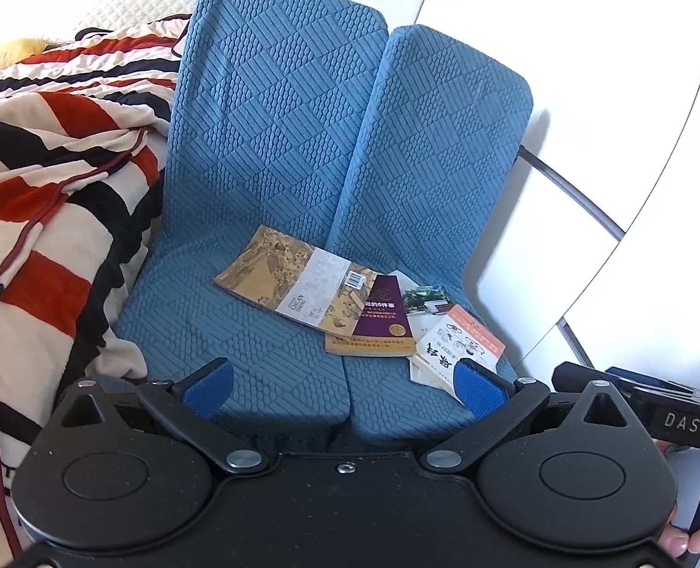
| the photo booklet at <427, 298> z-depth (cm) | 72.9 |
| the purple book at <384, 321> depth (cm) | 61.6 |
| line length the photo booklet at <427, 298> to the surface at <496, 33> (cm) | 80.6 |
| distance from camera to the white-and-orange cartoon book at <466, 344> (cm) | 64.6 |
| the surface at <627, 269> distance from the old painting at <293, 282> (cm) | 64.5 |
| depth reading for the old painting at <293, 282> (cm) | 62.5 |
